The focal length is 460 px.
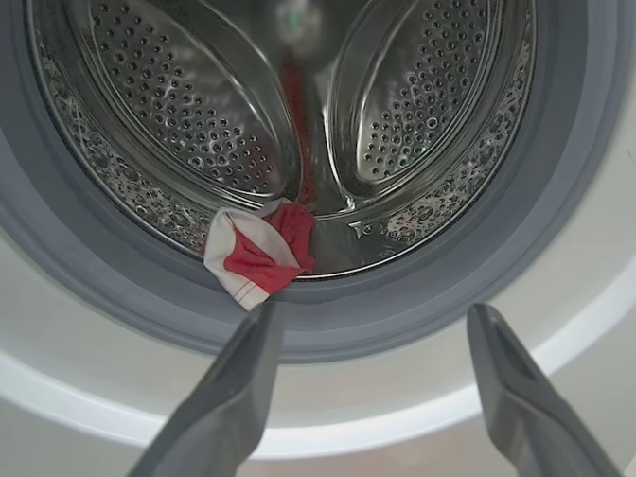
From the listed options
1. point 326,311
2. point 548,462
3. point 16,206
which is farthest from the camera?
point 326,311

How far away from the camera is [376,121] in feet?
1.893

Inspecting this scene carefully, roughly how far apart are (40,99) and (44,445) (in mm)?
207

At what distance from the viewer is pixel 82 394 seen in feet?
0.990

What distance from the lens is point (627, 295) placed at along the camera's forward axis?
0.890 ft

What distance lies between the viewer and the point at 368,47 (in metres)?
0.533

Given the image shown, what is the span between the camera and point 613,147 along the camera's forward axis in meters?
0.234

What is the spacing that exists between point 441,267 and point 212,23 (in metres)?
0.403

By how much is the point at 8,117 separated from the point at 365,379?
0.246 metres

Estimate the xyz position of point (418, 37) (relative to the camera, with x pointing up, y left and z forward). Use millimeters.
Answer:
(222, -112, 515)

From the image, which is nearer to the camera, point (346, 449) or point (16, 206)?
point (16, 206)

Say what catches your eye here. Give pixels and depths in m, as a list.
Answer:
- steel drum [184, 97]: 0.584 m

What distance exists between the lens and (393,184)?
61.8cm

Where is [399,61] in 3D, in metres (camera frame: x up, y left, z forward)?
(0.202, -0.094, 0.535)

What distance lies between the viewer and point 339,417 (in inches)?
12.99

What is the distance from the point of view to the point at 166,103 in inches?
23.26

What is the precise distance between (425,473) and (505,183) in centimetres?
23.9

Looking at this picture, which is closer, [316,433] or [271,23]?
[316,433]
